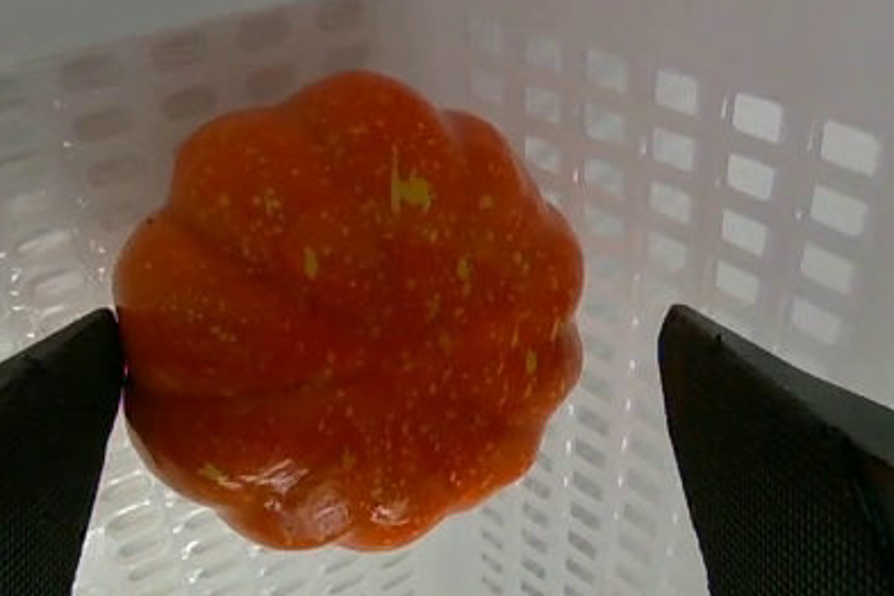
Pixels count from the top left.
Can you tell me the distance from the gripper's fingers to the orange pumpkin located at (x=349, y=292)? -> Around 2.3 centimetres, I'd say.
